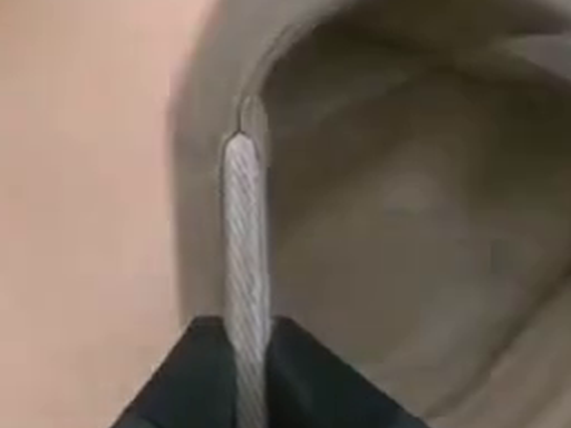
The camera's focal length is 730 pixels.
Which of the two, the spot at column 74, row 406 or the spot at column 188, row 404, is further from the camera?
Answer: the spot at column 74, row 406
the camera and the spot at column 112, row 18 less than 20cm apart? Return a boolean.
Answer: false
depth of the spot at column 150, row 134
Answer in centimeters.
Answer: ~33.7cm
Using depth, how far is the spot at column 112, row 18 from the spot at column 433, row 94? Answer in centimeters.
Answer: ~22.4cm
